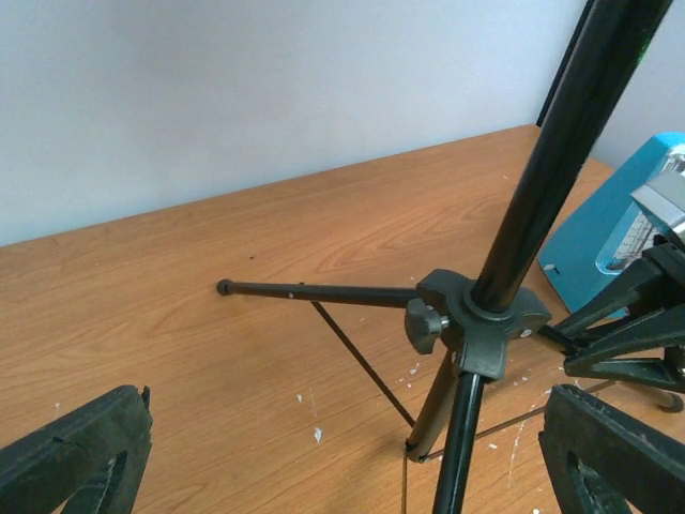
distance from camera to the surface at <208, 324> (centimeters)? It's 44.1 centimeters away.
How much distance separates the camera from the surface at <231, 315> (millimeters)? Estimated at 452 millimeters.
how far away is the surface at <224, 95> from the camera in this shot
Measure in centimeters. It's about 52.6 centimeters away.
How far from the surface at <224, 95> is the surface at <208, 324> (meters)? That's roughly 0.288 meters.
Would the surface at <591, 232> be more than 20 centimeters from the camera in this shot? Yes
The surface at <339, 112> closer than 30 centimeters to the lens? No
